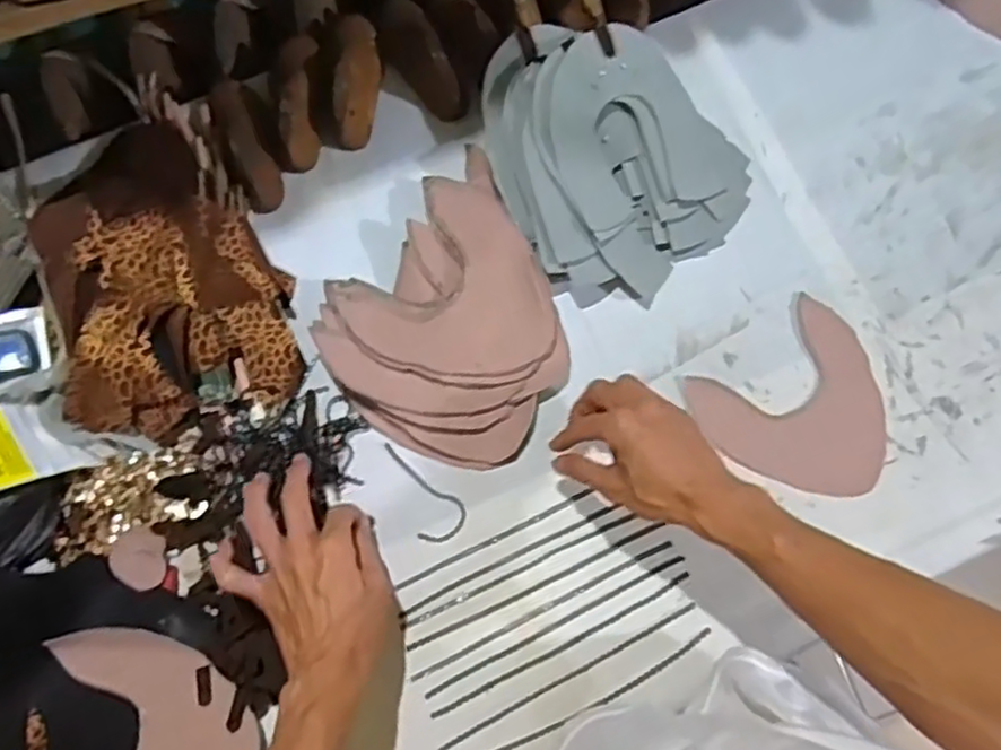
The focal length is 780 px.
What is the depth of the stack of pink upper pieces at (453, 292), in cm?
68.2
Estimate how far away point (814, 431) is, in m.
0.684
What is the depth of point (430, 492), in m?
0.663
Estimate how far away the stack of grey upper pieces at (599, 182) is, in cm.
69.1
